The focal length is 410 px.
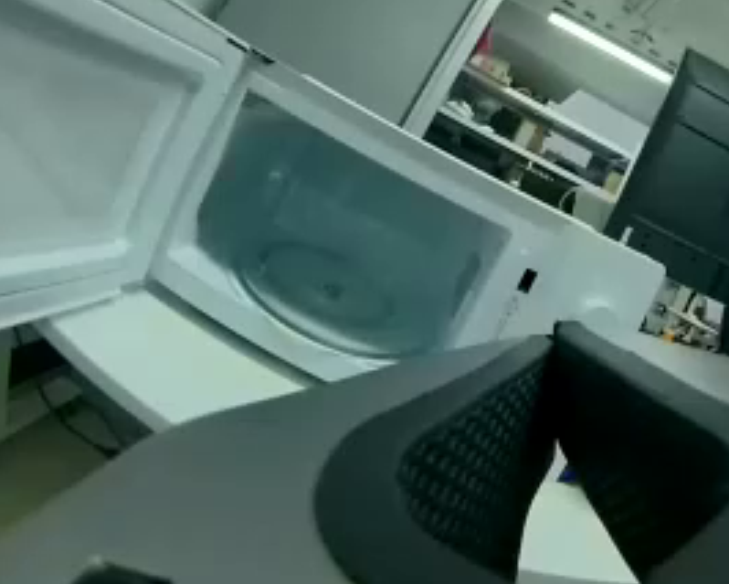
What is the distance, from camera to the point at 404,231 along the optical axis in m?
0.613

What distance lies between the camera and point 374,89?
33.53 inches

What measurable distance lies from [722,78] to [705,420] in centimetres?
130.5

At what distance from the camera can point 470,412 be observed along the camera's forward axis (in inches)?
3.25

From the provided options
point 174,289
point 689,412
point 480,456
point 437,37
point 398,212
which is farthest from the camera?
point 437,37

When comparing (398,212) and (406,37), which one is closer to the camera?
(398,212)

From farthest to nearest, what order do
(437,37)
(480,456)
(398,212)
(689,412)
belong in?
(437,37), (398,212), (480,456), (689,412)

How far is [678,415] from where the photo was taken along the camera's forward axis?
65mm

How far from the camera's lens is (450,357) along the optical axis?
9.9 centimetres

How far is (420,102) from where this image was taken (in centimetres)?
85.2

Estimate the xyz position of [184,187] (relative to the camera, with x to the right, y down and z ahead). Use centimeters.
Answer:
(-16.8, -8.5, 39.6)

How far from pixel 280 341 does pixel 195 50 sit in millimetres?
272

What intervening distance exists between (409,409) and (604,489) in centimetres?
5.6

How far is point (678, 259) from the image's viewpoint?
91.9 centimetres

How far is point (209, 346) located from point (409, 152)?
264mm

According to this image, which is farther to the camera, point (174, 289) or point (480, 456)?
point (174, 289)

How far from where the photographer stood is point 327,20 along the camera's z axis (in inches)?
31.63

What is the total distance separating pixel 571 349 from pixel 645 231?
1083 mm

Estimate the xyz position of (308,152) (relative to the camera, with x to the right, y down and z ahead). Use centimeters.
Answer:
(-8.9, -19.4, 60.8)

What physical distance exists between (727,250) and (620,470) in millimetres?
1213

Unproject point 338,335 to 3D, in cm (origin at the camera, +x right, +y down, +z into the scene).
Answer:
(-2.7, 4.5, 47.4)

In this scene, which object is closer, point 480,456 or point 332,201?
point 480,456

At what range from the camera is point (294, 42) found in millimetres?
824
